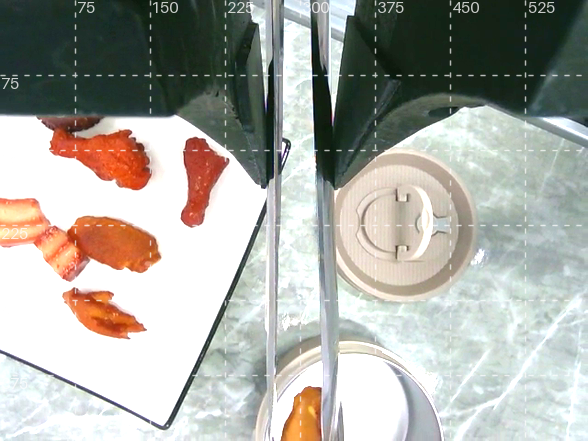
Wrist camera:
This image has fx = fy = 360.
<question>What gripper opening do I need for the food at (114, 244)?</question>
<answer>3.1 centimetres</answer>
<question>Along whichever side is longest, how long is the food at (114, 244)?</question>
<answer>6.5 centimetres</answer>
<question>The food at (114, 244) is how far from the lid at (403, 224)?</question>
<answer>20.7 centimetres</answer>
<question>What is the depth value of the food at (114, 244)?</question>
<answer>25.0 centimetres</answer>
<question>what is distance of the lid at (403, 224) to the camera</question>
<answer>26.5 centimetres</answer>
